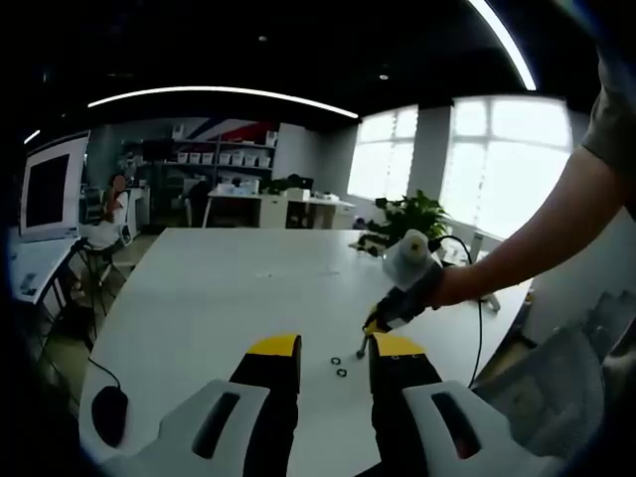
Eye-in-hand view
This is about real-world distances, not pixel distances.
Straight-line distance, the point at <494, 226> to the point at <337, 203>: 2.42 m.
From the point at <227, 194> to the point at <420, 104> it is 3.39 m.
The photo places the point at <171, 259> at a depth of 0.59 m.
The straight-line distance between the point at <171, 259> and the point at <497, 188> is 3.02 m.
Comparing the point at <337, 203> and the point at <270, 151>, the smaller distance from the camera belongs to the point at <337, 203>.
The point at <497, 188> lies at roughly 1.91 m from the camera.
Looking through the camera, the point at <420, 104> is about 2.66 m away.
